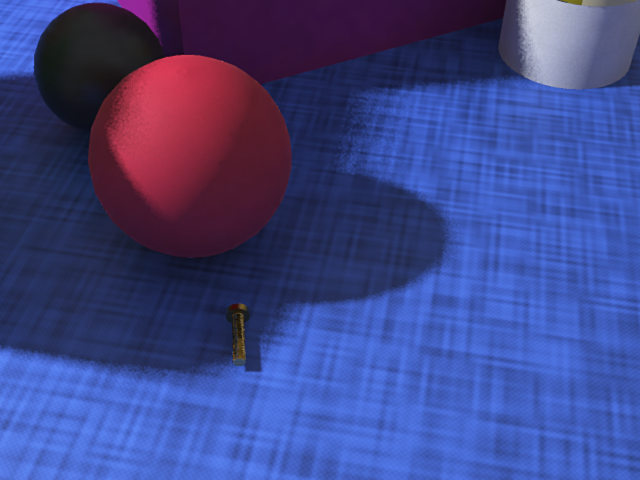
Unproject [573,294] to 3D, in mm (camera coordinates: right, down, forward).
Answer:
(85, 18, 295)

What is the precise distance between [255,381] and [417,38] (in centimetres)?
20.8

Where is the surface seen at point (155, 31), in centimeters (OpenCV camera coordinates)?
(-7.2, -9.2, 38.5)

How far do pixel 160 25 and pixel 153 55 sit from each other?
0.047 metres

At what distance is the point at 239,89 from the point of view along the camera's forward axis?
10.68 inches

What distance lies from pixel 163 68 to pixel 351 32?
0.138 m

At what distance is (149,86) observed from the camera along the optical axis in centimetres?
26.6

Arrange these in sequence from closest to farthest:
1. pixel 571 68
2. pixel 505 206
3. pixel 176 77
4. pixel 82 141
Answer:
pixel 176 77, pixel 505 206, pixel 82 141, pixel 571 68

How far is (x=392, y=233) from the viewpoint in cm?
31.5

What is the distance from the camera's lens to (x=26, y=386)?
0.264m

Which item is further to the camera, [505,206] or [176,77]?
[505,206]

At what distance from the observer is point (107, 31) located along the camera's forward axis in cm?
32.2

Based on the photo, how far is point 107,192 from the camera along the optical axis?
27.2 cm

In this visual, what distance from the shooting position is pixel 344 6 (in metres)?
0.378

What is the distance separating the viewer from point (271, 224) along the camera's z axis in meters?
0.318

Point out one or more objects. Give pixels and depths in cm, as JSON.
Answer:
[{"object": "ball", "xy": [189, 156], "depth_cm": 25.9}]

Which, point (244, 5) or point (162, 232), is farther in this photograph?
point (244, 5)
